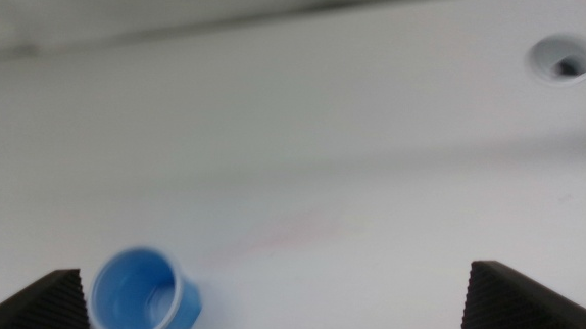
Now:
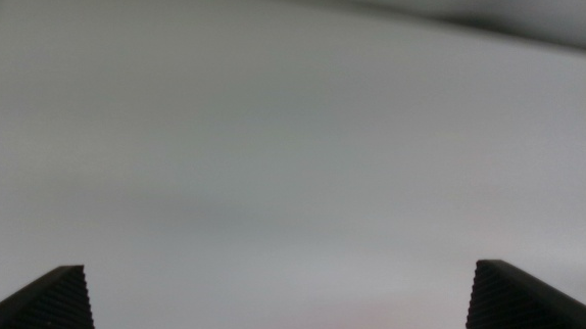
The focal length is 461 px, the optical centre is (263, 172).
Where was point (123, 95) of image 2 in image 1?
[120, 99]
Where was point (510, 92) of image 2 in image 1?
[438, 17]
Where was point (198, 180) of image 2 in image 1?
[186, 147]
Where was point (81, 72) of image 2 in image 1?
[86, 89]
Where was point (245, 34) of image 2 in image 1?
[208, 29]
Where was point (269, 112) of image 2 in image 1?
[235, 83]
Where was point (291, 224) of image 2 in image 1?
[265, 163]
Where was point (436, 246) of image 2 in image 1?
[389, 153]
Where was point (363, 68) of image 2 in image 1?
[308, 30]
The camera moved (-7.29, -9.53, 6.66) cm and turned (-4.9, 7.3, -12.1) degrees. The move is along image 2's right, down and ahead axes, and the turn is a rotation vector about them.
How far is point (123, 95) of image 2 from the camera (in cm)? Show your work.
In image 1: (120, 99)
Lens distortion: small
Corrected for the turn = (120, 99) rotated by (4.9, -7.3, 12.1) degrees = (74, 17)
Shift in y = 17 - 95 = -78 px
Pixels from centre = 17 - 172 = -155 px
Depth = (focal length * move down - pixels from centre * move ahead) / shift = (461 * (-9.53) - (-155) * 6.66) / (-78) = (-4393.33 - (-1032.3)) / (-78) = -3361.03 / (-78) = 43.1 cm
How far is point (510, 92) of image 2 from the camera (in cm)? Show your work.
In image 1: (438, 17)
Lens distortion: small
Corrected for the turn = (438, 17) rotated by (4.9, -7.3, 12.1) degrees = (410, 14)
Shift in x = 410 - 510 = -100 px
Pixels from centre = 410 - 263 = 147 px
Depth = (focal length * move right - pixels from centre * move ahead) / shift = (461 * (-7.29) - 147 * 6.66) / (-100) = (-3360.69 - 979.02) / (-100) = -4339.71 / (-100) = 43.4 cm
